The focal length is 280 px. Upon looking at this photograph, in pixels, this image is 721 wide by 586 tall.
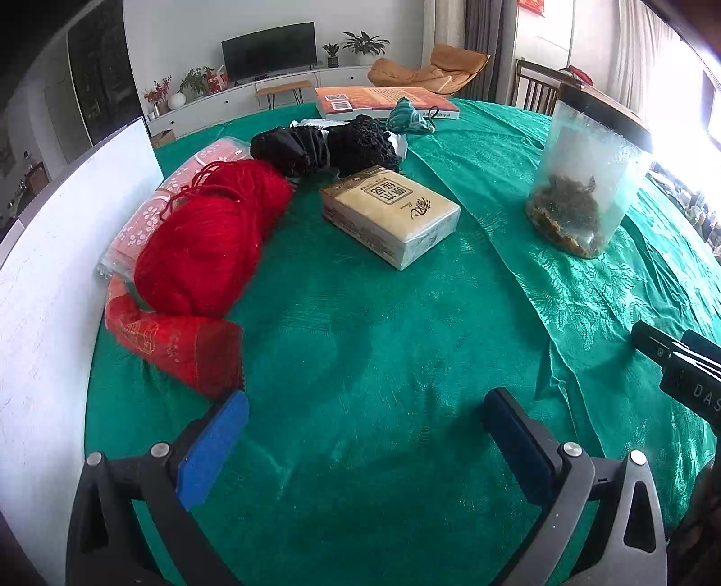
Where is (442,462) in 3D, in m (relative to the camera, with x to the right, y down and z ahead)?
(0.031, 0.061, 0.096)

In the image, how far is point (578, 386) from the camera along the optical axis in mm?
108

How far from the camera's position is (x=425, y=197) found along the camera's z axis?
0.511 feet

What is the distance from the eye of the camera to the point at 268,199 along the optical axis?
14.6cm

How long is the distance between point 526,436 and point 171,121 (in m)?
3.191

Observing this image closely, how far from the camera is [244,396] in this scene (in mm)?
103

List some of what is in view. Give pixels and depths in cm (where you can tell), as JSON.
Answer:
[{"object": "white board", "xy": [50, 280]}, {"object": "pink patterned pack", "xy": [149, 212], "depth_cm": 16.3}, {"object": "jar", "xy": [586, 180], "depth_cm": 12.5}, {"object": "book", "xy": [383, 102], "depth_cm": 32.0}, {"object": "green tablecloth", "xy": [361, 352], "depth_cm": 12.6}, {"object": "teal figurine", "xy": [408, 120], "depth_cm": 27.2}]

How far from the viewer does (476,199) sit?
0.657 feet

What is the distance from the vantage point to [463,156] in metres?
0.252

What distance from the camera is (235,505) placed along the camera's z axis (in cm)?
8.4

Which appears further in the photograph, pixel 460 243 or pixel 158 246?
pixel 460 243

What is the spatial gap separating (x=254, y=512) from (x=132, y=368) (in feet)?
0.363

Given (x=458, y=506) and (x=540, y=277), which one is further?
(x=540, y=277)

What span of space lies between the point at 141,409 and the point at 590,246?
1.025 ft

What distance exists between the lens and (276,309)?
141 millimetres

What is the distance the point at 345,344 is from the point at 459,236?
0.106 metres

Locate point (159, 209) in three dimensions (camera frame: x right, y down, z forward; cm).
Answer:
(-16.6, -8.1, 16.8)

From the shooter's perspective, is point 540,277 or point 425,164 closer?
point 540,277
